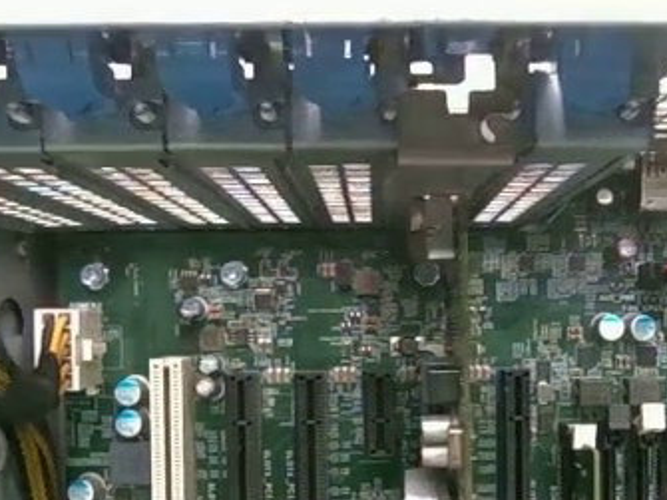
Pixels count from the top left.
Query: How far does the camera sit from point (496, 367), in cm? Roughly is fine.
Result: 24
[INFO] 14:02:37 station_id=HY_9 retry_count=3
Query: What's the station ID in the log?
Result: HY_9
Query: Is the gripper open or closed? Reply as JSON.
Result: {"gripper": "not visible"}
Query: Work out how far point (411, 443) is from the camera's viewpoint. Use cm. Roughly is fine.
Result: 24
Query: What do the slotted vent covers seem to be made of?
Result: Metal
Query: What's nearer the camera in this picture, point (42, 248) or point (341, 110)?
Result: point (341, 110)
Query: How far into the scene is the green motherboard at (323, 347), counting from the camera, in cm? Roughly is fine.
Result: 24
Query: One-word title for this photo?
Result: Hardware
